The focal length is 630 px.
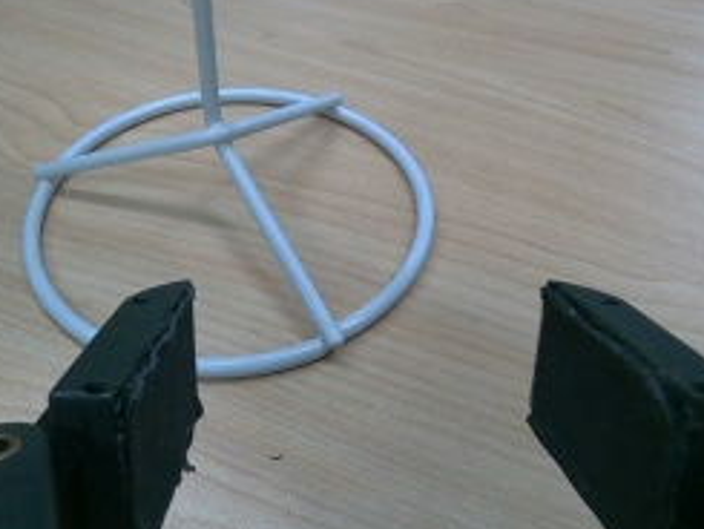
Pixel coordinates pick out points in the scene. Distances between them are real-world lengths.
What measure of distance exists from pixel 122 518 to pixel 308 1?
302 mm

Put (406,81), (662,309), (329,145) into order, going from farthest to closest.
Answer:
(406,81) → (329,145) → (662,309)

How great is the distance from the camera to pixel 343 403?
0.545 feet

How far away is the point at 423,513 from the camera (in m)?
0.15

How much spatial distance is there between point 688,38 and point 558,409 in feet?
0.93

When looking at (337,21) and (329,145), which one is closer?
(329,145)

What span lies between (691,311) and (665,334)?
0.412 feet

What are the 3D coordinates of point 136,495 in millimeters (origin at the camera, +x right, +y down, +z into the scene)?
(-25, 26, 69)

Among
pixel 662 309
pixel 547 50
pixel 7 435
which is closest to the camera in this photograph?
pixel 7 435

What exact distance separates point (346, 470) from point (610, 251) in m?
0.12

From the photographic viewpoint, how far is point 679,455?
0.234 ft

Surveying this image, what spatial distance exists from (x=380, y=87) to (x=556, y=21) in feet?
0.36

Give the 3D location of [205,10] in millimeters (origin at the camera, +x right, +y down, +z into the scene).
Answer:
(-41, -70, 172)

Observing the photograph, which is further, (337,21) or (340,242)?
(337,21)

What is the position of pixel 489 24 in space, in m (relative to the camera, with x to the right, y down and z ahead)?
(0.067, -0.117, 0.314)

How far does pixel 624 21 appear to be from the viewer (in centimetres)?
32.1

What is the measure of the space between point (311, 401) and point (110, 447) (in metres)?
0.10

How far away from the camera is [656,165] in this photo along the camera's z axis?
243 millimetres

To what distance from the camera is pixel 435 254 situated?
0.674ft

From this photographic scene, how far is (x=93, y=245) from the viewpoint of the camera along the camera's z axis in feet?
0.66

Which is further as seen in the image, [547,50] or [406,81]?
[547,50]

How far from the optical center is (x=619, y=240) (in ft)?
0.70

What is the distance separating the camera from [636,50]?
0.30m
